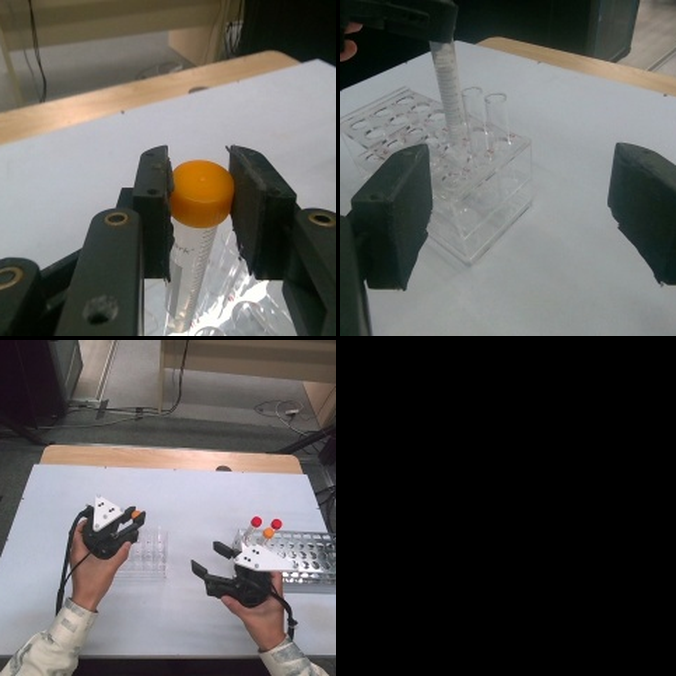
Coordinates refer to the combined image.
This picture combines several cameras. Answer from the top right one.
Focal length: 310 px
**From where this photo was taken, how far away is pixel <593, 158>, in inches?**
12.4in or so.

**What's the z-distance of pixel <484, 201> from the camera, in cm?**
About 22.5cm.

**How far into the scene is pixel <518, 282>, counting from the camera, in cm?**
Estimated at 21.9cm.

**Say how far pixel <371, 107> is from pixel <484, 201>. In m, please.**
They're about 0.147m apart.

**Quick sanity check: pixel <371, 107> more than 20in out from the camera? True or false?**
false

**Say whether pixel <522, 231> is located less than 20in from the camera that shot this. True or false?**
true

